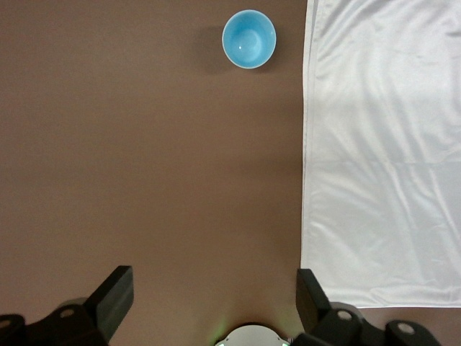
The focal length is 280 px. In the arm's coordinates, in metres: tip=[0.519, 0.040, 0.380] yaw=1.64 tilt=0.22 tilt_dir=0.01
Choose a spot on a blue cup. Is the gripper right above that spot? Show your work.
Blue cup: at (248, 32)
Spot straight below the gripper: (229, 148)
Error right in the image ~ 0.036 m
Error up in the image ~ 0.196 m
Image right, in the arm's axes = (cos(yaw), sin(yaw)) = (cos(1.64), sin(1.64)) = (-0.069, 0.998)
Image up, in the arm's axes = (-sin(yaw), cos(yaw)) = (-0.998, -0.069)
Move = error right * image right + error up * image up = 0.036 * (-0.069, 0.998) + 0.196 * (-0.998, -0.069) = (-0.198, 0.022) m
New position = tip + move = (0.519, 0.040) + (-0.198, 0.022) = (0.321, 0.062) m
Distance to move = sqrt((-0.198)**2 + 0.022**2) = 0.199 m
Lined up (within 0.02 m)? 0.199 >= 0.02, so no
